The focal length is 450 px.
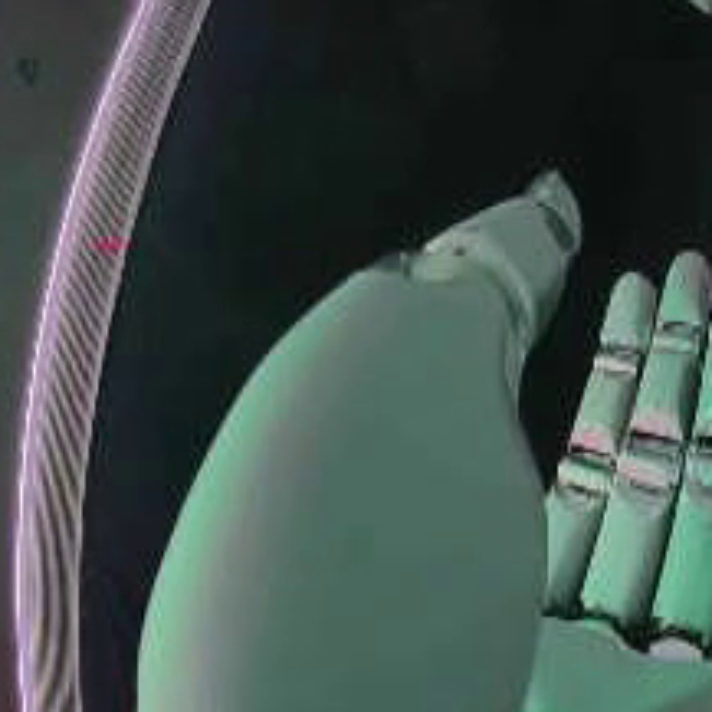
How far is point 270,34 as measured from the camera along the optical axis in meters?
1.048

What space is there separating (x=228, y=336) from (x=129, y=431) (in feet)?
1.296

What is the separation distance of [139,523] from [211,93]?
882mm

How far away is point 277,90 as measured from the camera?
0.963m

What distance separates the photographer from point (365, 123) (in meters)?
0.777

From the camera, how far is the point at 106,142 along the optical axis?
1.241 metres

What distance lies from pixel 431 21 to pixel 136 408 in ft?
3.083

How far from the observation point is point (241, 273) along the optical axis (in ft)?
2.927

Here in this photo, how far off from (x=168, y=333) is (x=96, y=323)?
13.64 inches

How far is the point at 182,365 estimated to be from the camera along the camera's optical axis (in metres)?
0.956

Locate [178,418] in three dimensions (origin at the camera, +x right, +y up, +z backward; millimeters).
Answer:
(-381, -103, -935)

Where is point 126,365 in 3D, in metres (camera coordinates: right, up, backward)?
(-0.601, -0.020, -1.113)

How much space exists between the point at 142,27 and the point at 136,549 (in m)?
1.270

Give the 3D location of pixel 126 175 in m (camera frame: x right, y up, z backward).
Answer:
(-0.707, 0.415, -1.247)

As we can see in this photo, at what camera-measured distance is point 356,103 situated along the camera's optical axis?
803 millimetres

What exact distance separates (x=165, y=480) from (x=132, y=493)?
0.151 m

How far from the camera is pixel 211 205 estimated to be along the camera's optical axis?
1010 millimetres

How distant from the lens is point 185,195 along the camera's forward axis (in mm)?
1095
